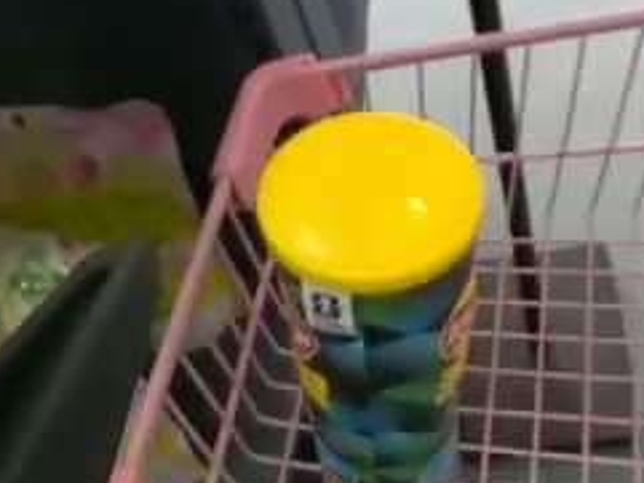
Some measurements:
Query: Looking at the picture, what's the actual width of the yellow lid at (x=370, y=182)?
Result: About 2.8 inches
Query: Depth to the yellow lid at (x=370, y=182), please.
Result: About 10.8 inches
